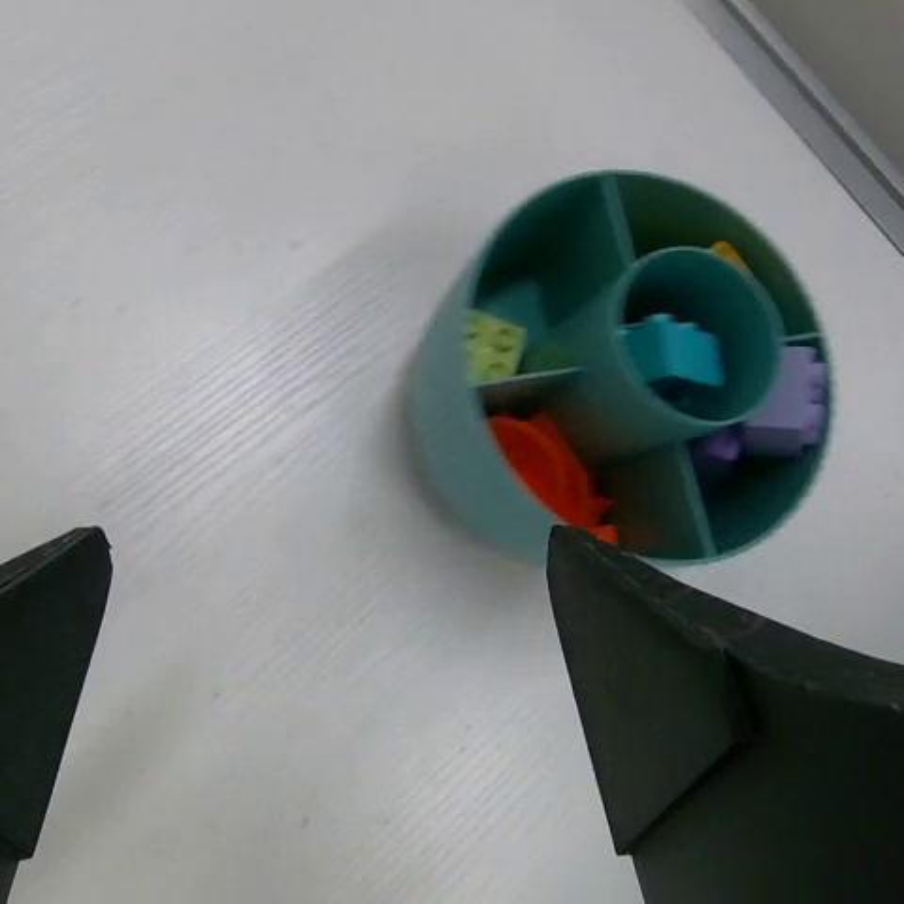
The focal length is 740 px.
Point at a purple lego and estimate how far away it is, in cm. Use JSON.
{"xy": [788, 424], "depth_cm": 25.7}
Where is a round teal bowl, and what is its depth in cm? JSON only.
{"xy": [603, 253], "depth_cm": 28.2}
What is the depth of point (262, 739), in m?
0.304
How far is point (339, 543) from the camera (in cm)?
32.6
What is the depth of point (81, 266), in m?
0.327
